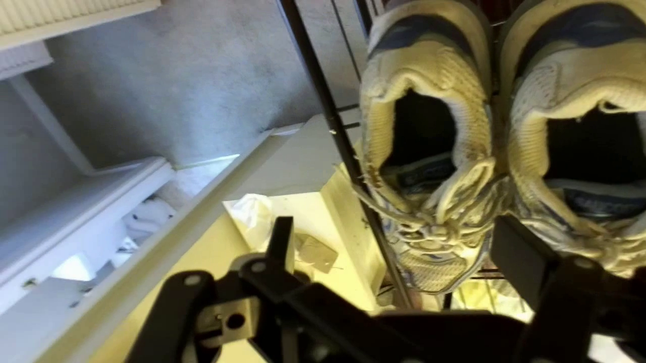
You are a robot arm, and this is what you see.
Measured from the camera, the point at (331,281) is 1.418 m away.
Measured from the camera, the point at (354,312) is 0.088 m away.
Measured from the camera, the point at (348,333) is 0.081 m away.
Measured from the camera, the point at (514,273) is 0.142 m away.
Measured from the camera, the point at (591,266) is 0.114 m away.
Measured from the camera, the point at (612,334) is 0.115 m away.
